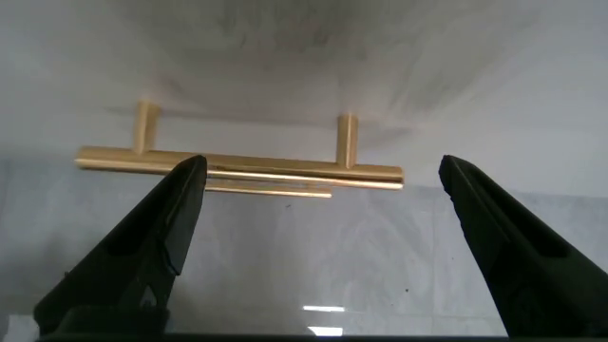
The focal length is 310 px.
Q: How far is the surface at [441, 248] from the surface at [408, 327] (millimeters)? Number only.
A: 143
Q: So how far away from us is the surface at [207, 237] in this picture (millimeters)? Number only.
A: 519
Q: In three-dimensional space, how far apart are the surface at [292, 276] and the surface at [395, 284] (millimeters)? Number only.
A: 173
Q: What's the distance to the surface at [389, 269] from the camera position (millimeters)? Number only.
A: 521
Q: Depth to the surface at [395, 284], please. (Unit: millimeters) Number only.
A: 518
